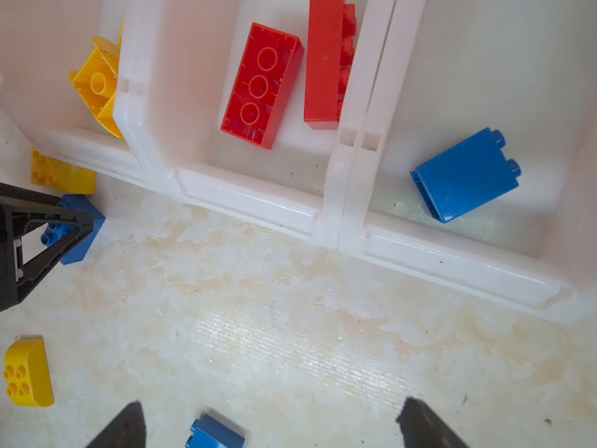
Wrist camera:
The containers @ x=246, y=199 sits 8in from the camera.
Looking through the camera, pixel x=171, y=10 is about 7in away.
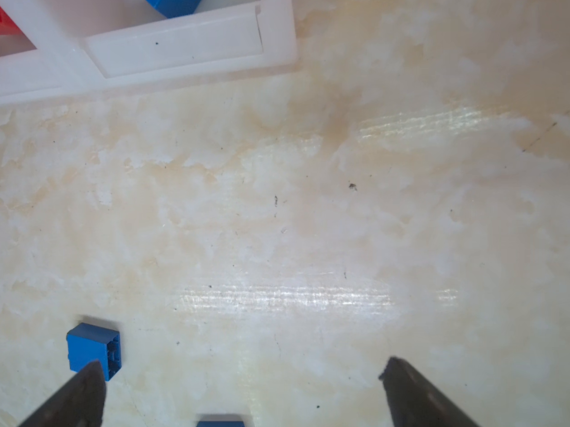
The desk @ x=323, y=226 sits 7in from the camera.
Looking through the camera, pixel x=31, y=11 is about 5in away.
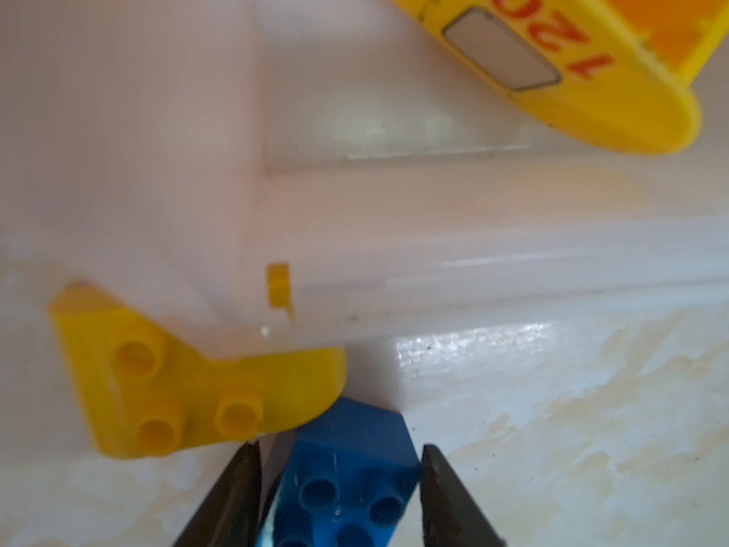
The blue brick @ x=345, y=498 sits 4in from the camera.
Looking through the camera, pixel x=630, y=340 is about 5in away.
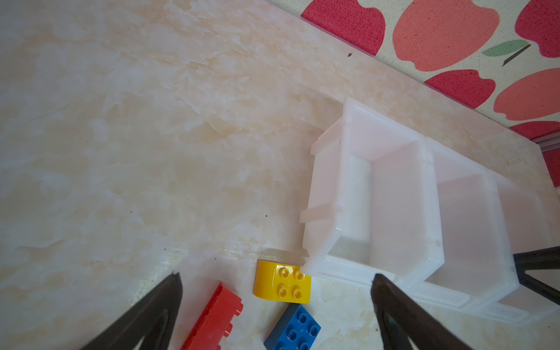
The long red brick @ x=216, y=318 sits 6in from the camera.
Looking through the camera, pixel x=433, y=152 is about 10in away.
